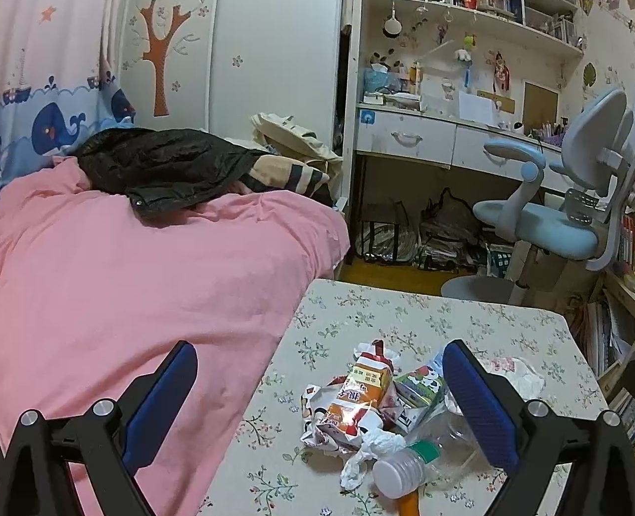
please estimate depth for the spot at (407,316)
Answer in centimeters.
I'd estimate 47.4 cm.
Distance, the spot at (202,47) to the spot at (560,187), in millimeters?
1779 mm
